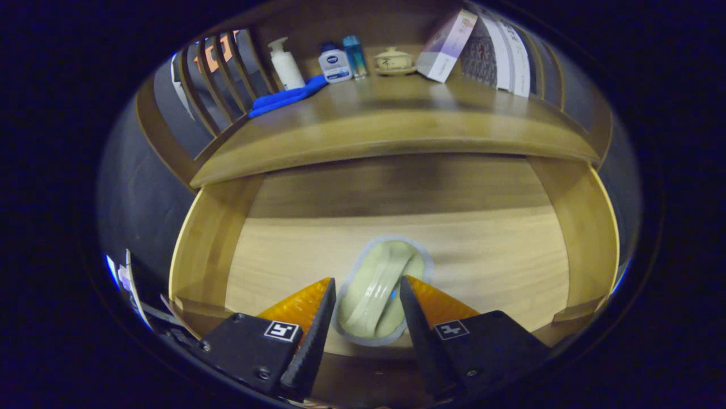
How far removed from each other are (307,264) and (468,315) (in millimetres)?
176

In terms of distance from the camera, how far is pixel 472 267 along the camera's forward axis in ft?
0.522

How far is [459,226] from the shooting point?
191 mm

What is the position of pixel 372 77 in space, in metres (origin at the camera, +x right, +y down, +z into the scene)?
(0.009, -0.301, 0.278)

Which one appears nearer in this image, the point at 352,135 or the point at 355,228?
the point at 352,135

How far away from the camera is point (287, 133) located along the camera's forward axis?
0.497 ft

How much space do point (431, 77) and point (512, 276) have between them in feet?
1.067

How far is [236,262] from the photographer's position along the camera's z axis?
20.8 centimetres

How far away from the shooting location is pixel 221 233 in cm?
19.6

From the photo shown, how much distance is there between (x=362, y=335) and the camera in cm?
11.2

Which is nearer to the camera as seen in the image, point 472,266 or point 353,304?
point 353,304

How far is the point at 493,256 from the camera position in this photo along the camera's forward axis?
0.524 ft

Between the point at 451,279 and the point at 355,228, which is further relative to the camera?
the point at 355,228

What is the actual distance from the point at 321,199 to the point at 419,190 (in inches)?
5.28

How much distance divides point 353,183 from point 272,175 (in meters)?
0.169

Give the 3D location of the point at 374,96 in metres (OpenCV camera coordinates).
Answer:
(0.008, -0.147, 0.175)

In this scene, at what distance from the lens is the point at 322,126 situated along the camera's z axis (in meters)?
0.141

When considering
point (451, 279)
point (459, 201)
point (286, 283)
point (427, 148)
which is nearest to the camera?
point (427, 148)

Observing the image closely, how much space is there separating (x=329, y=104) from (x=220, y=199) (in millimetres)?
211

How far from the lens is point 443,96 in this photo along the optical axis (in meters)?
0.153

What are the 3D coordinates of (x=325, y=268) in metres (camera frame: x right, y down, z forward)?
(-0.047, 0.078, 0.188)

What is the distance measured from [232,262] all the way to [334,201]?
0.197 m

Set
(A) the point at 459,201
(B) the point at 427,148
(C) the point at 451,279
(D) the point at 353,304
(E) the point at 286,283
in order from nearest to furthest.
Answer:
(B) the point at 427,148 → (D) the point at 353,304 → (C) the point at 451,279 → (E) the point at 286,283 → (A) the point at 459,201
